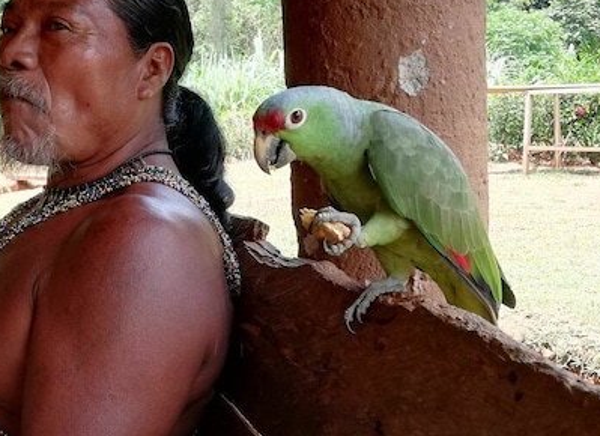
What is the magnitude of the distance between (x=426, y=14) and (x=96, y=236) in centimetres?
82

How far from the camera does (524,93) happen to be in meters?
12.6

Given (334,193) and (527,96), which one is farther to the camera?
(527,96)

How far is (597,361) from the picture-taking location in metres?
4.26

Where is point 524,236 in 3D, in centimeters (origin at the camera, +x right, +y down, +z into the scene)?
(197, 17, 764)

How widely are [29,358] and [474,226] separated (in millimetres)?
862

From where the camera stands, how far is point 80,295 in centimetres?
104

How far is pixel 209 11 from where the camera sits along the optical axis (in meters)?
17.1

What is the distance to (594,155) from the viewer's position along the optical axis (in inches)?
493

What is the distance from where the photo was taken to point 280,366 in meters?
1.09

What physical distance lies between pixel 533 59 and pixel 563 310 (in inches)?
522

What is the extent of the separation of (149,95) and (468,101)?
655mm

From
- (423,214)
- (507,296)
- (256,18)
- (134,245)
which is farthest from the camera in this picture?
(256,18)

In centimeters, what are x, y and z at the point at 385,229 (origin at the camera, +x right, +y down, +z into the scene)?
(15, 2, 153)

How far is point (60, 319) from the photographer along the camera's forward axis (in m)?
1.04

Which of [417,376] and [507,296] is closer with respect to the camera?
[417,376]

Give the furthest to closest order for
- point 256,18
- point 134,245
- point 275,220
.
1. point 256,18
2. point 275,220
3. point 134,245

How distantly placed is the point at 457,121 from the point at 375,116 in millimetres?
296

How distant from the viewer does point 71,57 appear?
52.1 inches

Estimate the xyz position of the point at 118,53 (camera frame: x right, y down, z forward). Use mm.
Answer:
(-306, -278, 1354)

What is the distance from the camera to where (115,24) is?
1.35m

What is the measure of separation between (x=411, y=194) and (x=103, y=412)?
2.28 feet

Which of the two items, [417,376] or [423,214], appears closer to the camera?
[417,376]
